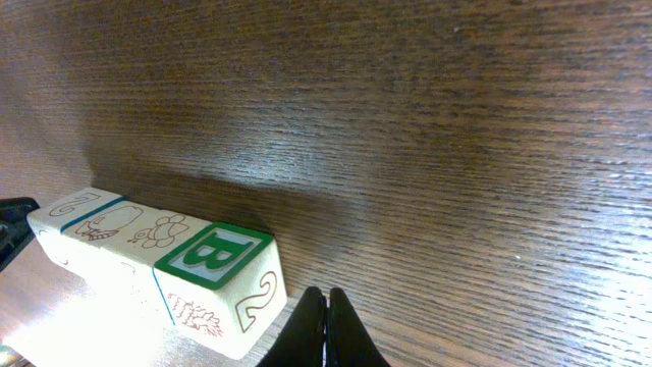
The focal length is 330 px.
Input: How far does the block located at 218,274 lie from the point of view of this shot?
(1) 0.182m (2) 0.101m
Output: (2) 0.101m
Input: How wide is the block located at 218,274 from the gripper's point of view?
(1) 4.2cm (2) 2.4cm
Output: (1) 4.2cm
